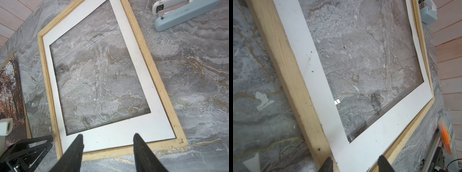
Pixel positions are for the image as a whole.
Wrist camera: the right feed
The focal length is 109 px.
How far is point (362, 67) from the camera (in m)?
0.17
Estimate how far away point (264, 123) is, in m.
0.09
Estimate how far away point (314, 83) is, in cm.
11.6
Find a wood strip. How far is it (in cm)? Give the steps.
Location: (287, 66)
Edges: (288, 100), (307, 91)
Span in the image = sqrt((307 - 288)^2 + (100 - 91)^2) = 21 px
Physical span ≈ 1.8 cm
Depth = focal length * physical span / span in the image = 109 * 1.8 / 21 = 9.3 cm
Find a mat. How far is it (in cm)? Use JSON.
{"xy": [310, 50], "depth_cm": 11.6}
